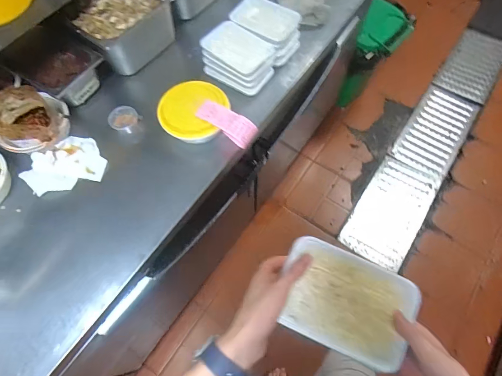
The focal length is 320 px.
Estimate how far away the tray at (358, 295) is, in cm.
40.5
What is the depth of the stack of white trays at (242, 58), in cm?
85.4
